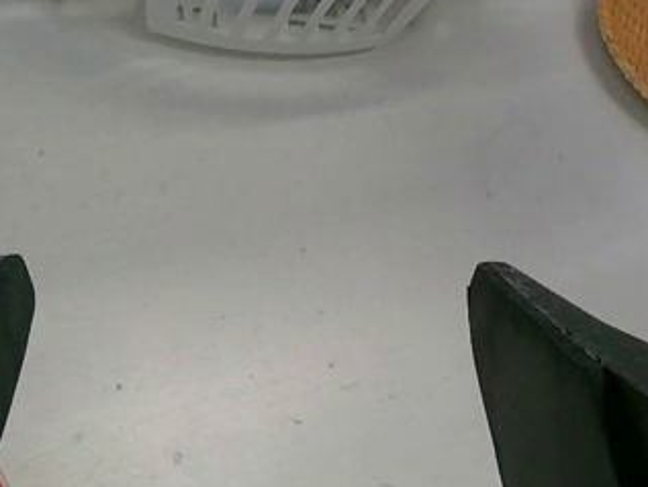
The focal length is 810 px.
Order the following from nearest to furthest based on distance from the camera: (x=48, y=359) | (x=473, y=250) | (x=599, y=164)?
1. (x=48, y=359)
2. (x=473, y=250)
3. (x=599, y=164)

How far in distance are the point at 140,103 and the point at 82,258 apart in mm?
106

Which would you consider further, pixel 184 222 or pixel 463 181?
pixel 463 181

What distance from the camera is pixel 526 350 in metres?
0.118

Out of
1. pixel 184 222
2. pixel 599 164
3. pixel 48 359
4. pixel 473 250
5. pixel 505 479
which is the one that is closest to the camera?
pixel 505 479

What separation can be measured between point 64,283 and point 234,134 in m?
0.140

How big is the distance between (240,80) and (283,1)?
0.062 metres

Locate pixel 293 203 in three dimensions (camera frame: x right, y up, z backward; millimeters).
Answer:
(-19, 24, -479)

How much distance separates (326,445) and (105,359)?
123mm

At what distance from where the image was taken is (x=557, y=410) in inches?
4.17

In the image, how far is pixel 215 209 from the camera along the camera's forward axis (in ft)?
1.506

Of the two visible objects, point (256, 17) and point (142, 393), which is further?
point (256, 17)

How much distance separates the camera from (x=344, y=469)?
42.5cm

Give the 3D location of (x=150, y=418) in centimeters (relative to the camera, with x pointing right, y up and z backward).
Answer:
(-8.7, -8.6, -40.0)

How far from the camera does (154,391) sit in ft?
1.331

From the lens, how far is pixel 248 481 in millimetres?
405

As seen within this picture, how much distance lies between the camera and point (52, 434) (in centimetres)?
38.0

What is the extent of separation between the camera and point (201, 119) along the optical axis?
0.481m

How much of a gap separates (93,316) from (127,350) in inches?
1.00

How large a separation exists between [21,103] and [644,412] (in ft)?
1.396

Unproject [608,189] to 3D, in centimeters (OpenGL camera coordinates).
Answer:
(19.9, 3.9, -57.6)

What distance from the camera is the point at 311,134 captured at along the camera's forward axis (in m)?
0.505
